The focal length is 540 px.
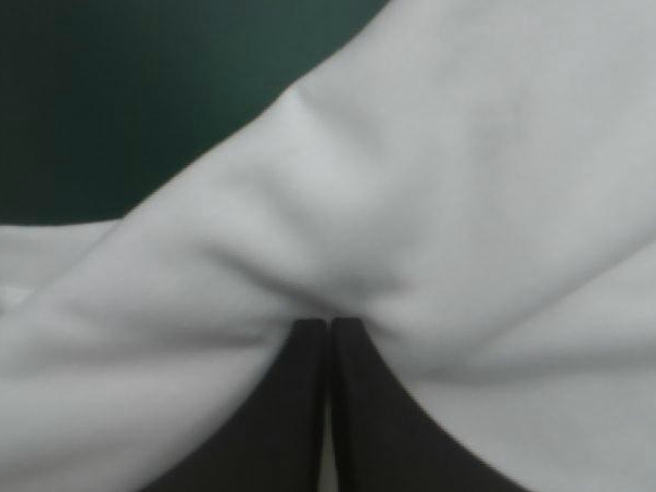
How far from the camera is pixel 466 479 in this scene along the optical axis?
6.4cm

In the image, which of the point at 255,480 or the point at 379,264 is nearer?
the point at 255,480

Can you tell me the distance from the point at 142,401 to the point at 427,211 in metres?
0.07

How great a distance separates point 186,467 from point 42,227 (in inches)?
3.03

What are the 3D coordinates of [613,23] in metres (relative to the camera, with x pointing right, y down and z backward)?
(0.055, -0.043, -0.102)

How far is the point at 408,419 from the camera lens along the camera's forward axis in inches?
3.12

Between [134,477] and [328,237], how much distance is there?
0.244 ft

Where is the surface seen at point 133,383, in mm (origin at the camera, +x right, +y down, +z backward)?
(-43, 31, -122)

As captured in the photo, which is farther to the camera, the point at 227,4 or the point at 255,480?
the point at 227,4

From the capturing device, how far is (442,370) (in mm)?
124

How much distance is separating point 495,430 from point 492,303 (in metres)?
0.04

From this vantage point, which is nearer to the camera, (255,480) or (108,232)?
(255,480)

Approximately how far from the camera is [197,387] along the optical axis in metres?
0.12

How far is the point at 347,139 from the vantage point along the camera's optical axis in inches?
4.24

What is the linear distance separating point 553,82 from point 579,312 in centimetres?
4.9

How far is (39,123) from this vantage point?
11.7cm

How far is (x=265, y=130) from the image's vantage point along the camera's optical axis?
0.11 m

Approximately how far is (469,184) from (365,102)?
27mm

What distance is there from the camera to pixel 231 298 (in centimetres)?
11.5

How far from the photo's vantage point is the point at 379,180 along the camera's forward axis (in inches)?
4.18

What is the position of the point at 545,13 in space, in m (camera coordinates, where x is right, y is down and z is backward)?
(0.042, -0.045, -0.103)
